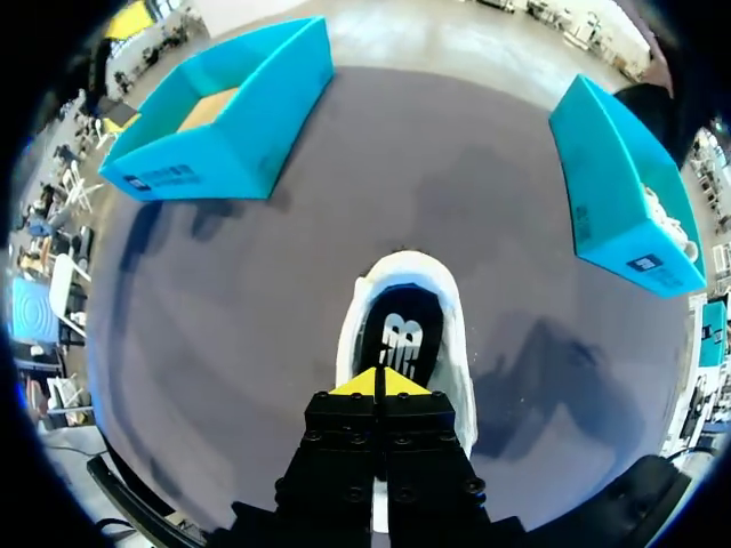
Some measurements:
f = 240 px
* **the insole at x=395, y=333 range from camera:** 0.167 metres
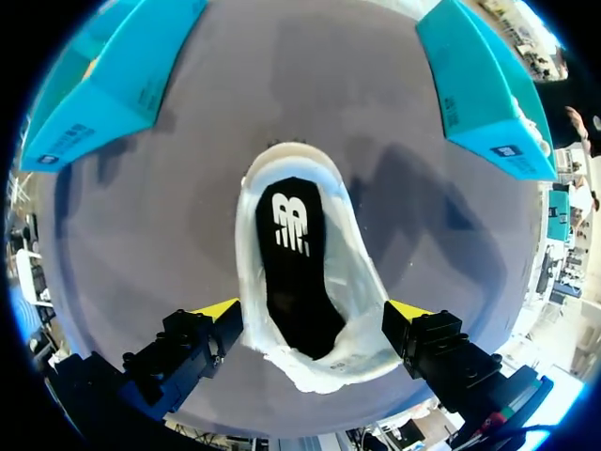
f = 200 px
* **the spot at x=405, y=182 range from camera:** 0.231 metres
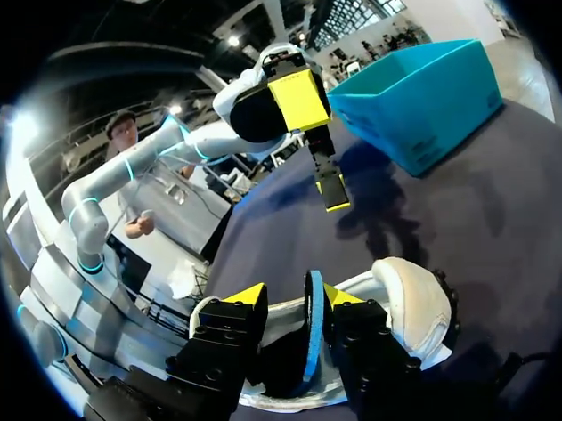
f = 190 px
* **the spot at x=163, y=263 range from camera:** 2.455 metres
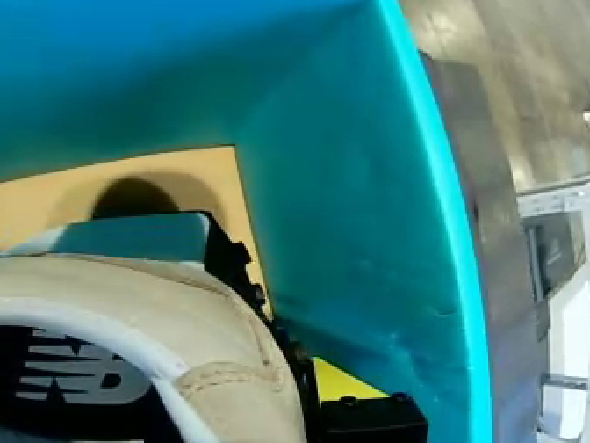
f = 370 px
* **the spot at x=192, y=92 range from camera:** 0.128 metres
